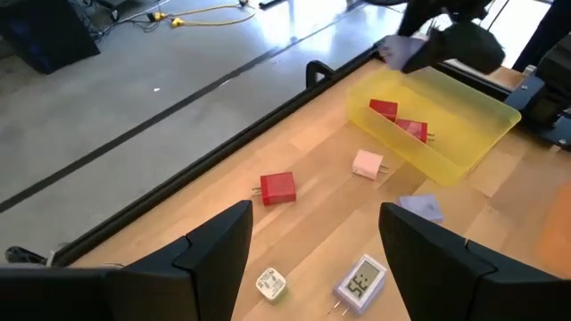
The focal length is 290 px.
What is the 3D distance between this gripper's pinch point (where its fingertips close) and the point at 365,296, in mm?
298

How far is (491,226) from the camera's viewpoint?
44.3 centimetres

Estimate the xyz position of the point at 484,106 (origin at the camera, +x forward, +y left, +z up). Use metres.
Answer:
(0.546, -0.376, 0.108)

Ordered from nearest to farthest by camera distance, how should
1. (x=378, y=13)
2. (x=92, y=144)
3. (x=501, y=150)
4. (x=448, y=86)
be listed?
(x=501, y=150), (x=448, y=86), (x=92, y=144), (x=378, y=13)

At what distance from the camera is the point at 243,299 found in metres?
0.398

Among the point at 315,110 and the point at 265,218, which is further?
the point at 315,110

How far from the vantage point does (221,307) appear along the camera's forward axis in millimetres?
75

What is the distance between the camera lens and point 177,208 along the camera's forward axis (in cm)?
49.1

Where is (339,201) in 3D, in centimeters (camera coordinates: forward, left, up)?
(48.2, -8.6, -6.5)

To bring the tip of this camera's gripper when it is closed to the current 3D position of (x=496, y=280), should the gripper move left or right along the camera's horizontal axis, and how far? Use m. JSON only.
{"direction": "right", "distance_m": 0.030}

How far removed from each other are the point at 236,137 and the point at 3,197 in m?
1.773

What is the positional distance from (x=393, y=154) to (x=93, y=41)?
2709 millimetres

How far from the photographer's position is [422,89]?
628 millimetres

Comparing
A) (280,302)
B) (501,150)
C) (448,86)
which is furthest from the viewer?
(448,86)

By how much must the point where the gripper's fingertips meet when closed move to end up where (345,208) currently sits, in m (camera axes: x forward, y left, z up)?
(0.365, -0.084, -0.055)

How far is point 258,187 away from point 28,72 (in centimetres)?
278.4

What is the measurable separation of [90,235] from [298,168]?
35.5 cm

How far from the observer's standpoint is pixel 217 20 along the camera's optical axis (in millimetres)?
2617

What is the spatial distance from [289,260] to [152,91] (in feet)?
6.537

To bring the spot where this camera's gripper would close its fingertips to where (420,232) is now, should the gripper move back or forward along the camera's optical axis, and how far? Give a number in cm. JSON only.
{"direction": "back", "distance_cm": 3.1}

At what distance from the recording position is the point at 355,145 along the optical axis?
55.4 cm

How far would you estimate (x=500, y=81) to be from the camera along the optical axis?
2.083 feet

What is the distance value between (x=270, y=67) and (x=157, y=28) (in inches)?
48.61

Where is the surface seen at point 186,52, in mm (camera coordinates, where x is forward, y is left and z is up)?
(2322, 826, 899)

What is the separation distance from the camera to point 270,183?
18.84 inches

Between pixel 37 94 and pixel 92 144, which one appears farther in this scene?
pixel 37 94

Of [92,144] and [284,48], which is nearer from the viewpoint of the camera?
[92,144]
